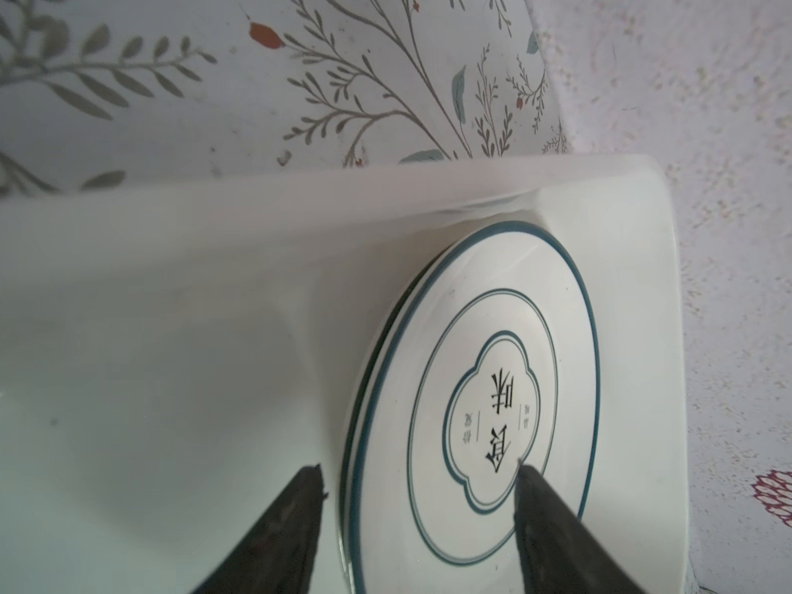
what sideways move puts the gripper in line with the plate at <480, 397>?
A. 3 centimetres to the right
B. 3 centimetres to the left

A. 3 centimetres to the right

Along the gripper's forward direction, how far do the fingertips have left to the plate at <480, 397>?
A. 6 centimetres
B. 10 centimetres

A. 6 centimetres

